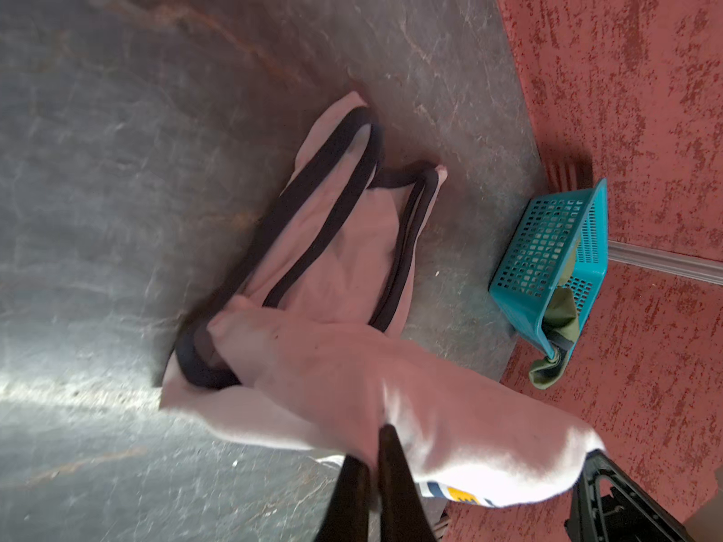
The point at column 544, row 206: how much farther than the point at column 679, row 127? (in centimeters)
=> 13.6
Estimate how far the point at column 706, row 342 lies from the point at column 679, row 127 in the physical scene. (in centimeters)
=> 45.9
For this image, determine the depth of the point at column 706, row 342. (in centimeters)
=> 58.3
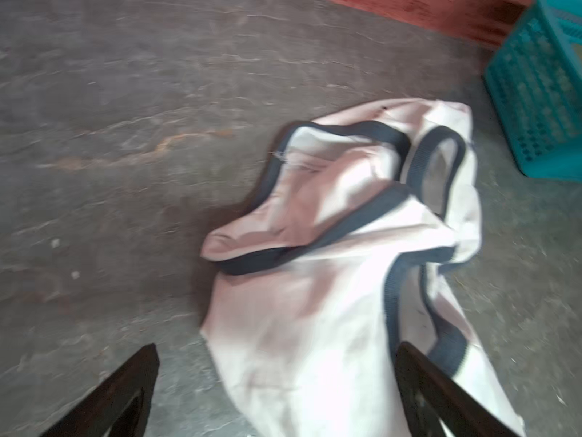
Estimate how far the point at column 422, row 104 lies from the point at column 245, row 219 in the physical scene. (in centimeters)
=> 20.0
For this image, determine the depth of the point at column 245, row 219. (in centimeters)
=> 20.8
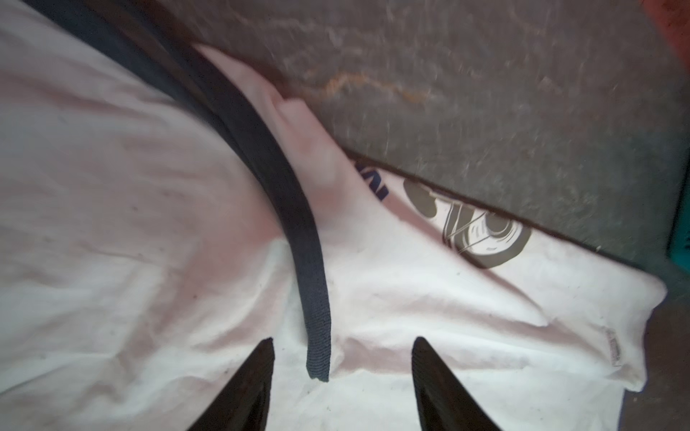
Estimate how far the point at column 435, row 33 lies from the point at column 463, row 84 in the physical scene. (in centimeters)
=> 4.3
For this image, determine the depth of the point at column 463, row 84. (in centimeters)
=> 20.0
